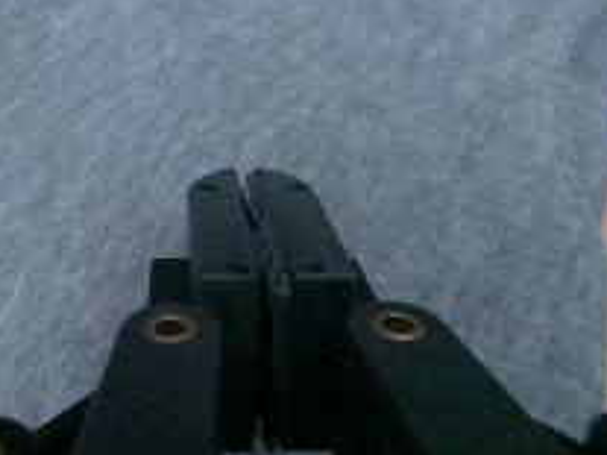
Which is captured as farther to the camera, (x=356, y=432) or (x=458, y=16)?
(x=458, y=16)

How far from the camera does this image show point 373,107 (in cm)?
12.9

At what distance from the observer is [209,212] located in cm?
8.7

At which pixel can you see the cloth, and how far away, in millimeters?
[156, 16], 129 millimeters

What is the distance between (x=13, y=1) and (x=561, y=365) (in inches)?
4.95

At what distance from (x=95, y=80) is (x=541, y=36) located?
0.306ft

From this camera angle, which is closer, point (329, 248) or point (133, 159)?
point (329, 248)

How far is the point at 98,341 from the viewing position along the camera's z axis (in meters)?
0.099

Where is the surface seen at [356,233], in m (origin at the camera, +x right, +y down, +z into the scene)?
(0.009, 0.001, 0.118)

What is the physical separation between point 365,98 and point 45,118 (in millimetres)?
63

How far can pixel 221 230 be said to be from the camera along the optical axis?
3.29 inches

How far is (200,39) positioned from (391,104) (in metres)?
0.041

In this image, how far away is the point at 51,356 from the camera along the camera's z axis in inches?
4.00

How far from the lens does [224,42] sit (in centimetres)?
12.9

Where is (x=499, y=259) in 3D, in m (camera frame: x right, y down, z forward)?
(0.034, 0.005, 0.121)

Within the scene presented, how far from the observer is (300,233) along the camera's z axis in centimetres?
8.2

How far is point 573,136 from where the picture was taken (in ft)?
0.437

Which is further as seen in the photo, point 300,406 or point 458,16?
point 458,16
